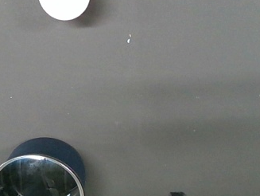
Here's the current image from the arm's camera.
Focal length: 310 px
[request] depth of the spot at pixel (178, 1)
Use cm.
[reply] About 52.7 cm from the camera.
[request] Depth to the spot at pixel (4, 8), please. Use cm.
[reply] About 51.0 cm.
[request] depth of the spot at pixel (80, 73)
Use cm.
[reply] I'd say 55.3 cm.
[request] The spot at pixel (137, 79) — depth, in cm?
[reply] 56.3 cm from the camera.
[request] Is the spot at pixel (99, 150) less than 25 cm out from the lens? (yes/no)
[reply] no
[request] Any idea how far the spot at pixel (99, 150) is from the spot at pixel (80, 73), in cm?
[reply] That's roughly 15.5 cm.
